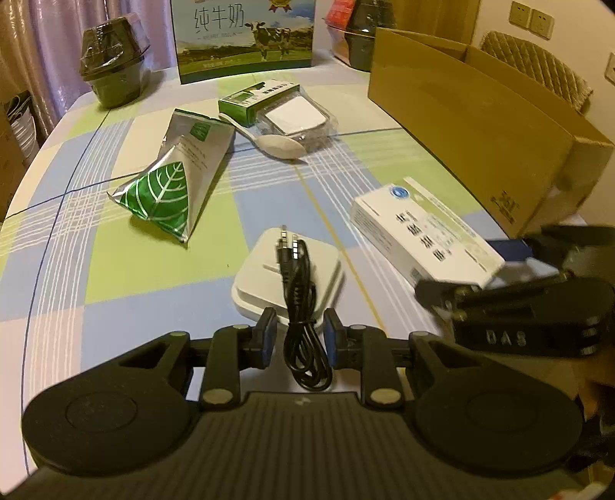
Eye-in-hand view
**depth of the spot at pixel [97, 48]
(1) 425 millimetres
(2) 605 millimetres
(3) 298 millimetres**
(3) 298 millimetres

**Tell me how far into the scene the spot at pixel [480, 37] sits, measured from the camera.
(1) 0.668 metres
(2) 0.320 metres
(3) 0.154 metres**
(1) 0.668 metres

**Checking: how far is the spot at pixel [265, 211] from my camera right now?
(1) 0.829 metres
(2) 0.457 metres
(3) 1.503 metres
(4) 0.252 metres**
(4) 0.252 metres

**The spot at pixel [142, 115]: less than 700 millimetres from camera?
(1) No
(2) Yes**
(2) Yes

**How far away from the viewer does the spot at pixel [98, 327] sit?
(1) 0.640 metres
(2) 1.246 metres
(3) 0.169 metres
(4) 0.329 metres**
(3) 0.169 metres

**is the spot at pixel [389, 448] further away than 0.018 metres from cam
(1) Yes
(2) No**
(1) Yes

